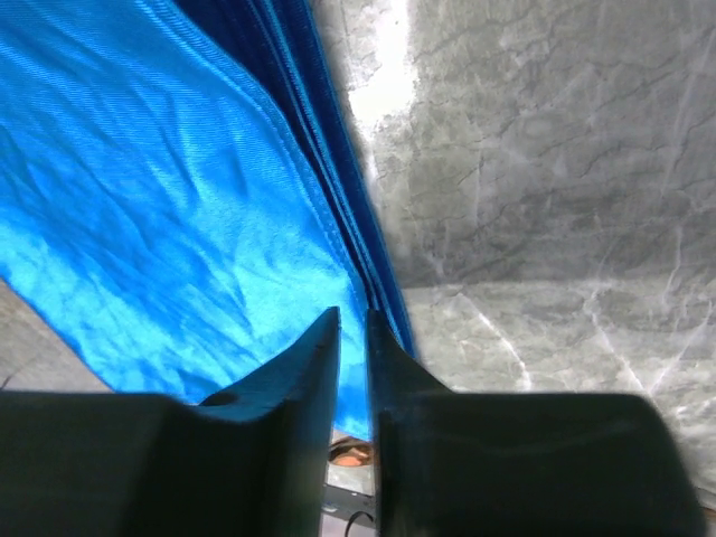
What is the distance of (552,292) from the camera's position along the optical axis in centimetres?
13.2

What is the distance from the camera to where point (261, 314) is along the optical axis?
0.197m

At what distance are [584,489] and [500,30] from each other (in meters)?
0.083

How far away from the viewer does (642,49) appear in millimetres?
79

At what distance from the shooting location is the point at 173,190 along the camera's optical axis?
15.3 cm

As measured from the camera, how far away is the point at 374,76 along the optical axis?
0.332ft

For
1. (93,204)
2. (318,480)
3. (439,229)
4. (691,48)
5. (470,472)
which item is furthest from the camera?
(93,204)

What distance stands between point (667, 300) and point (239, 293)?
0.153m

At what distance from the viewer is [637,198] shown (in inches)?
3.97

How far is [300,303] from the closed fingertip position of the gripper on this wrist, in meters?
0.037

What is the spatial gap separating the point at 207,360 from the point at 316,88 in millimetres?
201

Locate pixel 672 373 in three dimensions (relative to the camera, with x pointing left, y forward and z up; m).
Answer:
(-0.098, 0.140, -0.034)

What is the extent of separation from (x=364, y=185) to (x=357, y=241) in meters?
0.019

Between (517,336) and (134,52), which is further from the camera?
(517,336)

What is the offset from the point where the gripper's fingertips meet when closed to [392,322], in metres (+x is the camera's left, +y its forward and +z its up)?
(-0.015, 0.017, -0.003)

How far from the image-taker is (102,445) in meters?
0.032

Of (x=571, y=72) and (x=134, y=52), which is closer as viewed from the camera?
(x=571, y=72)

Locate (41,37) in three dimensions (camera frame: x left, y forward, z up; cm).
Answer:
(8.8, 11.8, 6.2)

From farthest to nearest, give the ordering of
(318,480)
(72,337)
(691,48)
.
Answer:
(72,337) > (318,480) > (691,48)

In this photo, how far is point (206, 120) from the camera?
122mm

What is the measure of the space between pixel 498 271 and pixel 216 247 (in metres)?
0.105

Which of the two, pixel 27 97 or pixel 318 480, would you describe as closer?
pixel 318 480

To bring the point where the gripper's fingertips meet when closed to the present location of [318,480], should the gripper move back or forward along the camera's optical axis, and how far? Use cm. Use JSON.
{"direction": "back", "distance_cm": 5.0}

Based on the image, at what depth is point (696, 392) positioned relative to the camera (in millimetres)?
143

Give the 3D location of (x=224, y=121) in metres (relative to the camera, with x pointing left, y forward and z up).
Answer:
(0.039, 0.120, 0.040)

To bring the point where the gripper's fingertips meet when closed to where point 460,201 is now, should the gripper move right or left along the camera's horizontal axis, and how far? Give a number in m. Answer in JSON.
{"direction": "right", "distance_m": 0.031}
